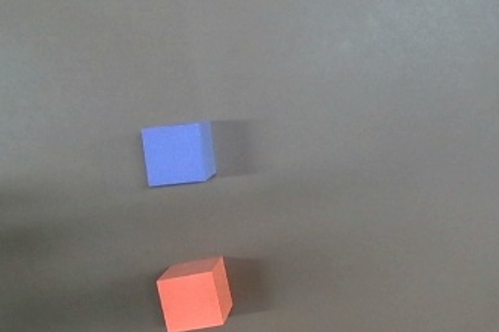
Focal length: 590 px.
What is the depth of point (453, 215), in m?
0.663
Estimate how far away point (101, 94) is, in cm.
66.1
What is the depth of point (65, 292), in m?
0.696
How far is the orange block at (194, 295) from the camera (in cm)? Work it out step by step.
Actual span ≈ 7.2 cm
Opposite edges: (162, 301), (228, 289)
Apparent span = √((228 − 162)² + (301 − 289)²) = 67 px
Distance from the camera = focal length × actual span ÷ apparent span = 590 × 7.2 ÷ 67 = 63.4 cm
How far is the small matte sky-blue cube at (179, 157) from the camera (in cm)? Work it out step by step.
Actual span ≈ 5.9 cm
Opposite edges: (176, 125), (183, 182)
Apparent span = √((183 − 176)² + (182 − 125)²) = 57 px
Distance from the camera = focal length × actual span ÷ apparent span = 590 × 5.9 ÷ 57 = 61.1 cm
